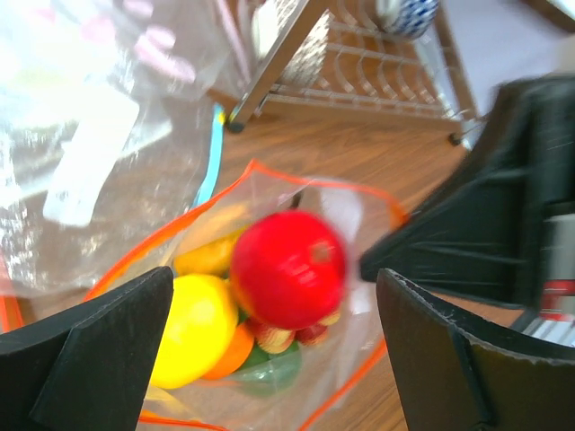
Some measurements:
<question>Can you measure the red apple seen at [287, 270] to the spot at [145, 123]?</question>
<answer>22.6 centimeters</answer>
<question>Tell me how far into the scene the teal strip seen at [213, 153] sits, measured from the camera.</question>
<answer>39.9 centimeters</answer>
<question>Give me the direct distance from the lemon seen at [190, 329] to the teal strip seen at [213, 153].</question>
<answer>23.4 centimeters</answer>
<question>Verify: the spot at [555, 351] has smaller depth from the camera than the spot at [332, 298]. Write 1 for yes and 0 for no.</question>
<answer>1</answer>
<question>The lemon seen at [190, 329] is it farther from camera than the spot at [489, 45]? Write 1 for yes and 0 for no.</question>
<answer>0</answer>
<question>camera-to-spot at [53, 56] minus camera-to-red apple seen at [287, 270]?</question>
<answer>6.2 centimeters</answer>
<question>Under 30 centimeters from the camera, the spot at [464, 151]? Write 1 for yes and 0 for no.</question>
<answer>0</answer>
<question>What is the depth value of the spot at [143, 336]?</question>
<answer>11.8 centimeters</answer>
